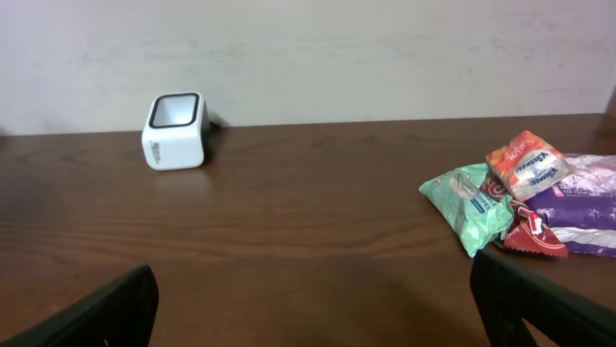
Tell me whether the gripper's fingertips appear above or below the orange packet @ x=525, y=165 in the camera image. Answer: The gripper's fingertips appear below the orange packet @ x=525, y=165 in the camera image.
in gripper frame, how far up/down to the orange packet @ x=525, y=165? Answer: The gripper's vertical error to the orange packet @ x=525, y=165, expressed in its own frame, is 4.9 centimetres down.
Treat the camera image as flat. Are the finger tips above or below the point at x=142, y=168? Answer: The finger tips appear below the point at x=142, y=168 in the camera image.
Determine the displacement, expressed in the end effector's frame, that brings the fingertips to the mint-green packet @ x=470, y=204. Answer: Move the gripper 16.7 centimetres to the right, 9.1 centimetres down and 20.5 centimetres forward.
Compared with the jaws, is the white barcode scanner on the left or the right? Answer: I'm going with left.
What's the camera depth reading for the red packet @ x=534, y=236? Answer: Roughly 28.2 centimetres from the viewpoint.
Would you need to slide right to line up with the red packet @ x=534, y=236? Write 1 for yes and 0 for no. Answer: 1
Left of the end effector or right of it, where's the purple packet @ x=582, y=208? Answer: The answer is right.
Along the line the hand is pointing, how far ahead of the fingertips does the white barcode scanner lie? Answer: Estimated 37.5 centimetres.
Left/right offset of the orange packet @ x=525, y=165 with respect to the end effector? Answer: 21.5 centimetres to the right.
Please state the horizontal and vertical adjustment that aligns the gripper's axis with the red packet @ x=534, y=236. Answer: The in-plane displacement from the gripper axis to the red packet @ x=534, y=236 amounts to 20.8 centimetres to the right and 9.9 centimetres down.
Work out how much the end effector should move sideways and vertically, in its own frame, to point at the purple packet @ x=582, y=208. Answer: The sideways and vertical offset from the gripper's axis to the purple packet @ x=582, y=208 is 25.5 centimetres to the right and 7.8 centimetres down.
